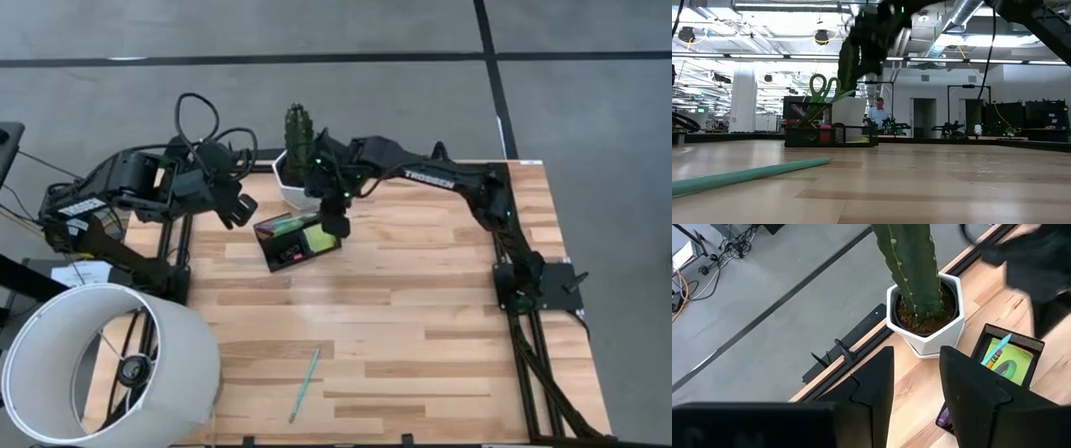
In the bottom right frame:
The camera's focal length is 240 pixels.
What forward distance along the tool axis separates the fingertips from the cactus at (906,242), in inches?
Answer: Depth-wise, along the approach, the cactus at (906,242) lies in front of the fingers by 7.6 inches.
